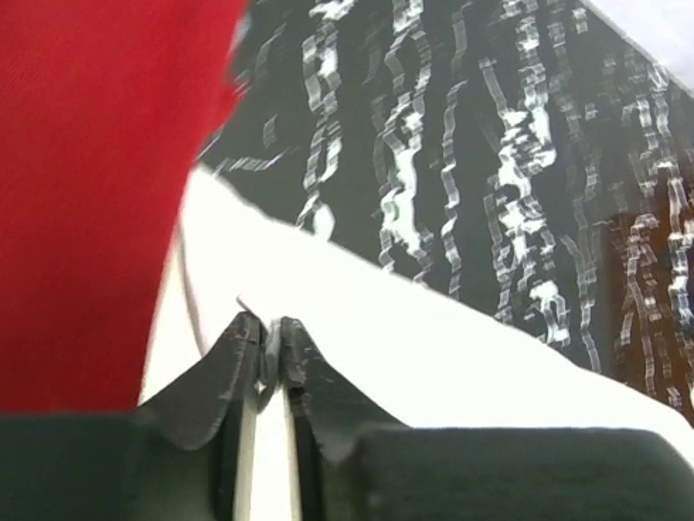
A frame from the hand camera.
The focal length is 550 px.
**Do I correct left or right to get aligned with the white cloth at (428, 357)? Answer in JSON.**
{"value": "right"}

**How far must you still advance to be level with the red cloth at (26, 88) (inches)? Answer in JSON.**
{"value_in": 1.1}

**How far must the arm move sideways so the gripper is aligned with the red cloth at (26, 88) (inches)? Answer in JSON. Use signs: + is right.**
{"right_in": -2.2}

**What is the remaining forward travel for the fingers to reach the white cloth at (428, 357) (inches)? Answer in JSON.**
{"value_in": 2.7}

